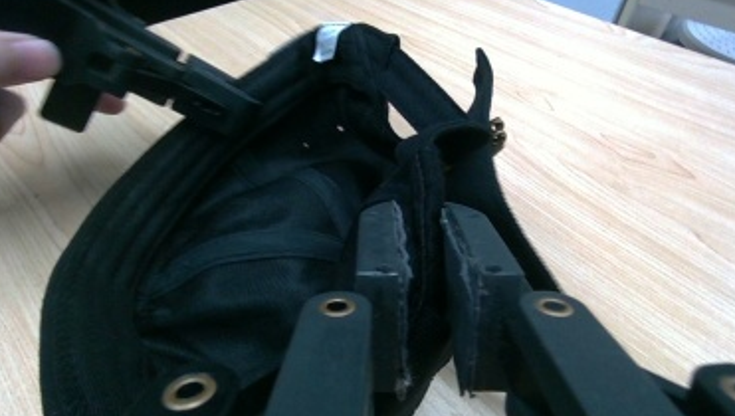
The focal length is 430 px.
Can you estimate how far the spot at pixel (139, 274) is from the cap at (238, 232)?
4.6 cm
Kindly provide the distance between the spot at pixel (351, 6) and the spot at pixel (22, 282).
35.7 cm
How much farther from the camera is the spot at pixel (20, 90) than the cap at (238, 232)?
11.9 cm
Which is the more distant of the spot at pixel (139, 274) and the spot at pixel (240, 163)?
the spot at pixel (240, 163)
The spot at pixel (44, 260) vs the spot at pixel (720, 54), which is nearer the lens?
the spot at pixel (44, 260)
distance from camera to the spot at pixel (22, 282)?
20.2 cm
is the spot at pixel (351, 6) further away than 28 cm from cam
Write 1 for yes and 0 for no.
1
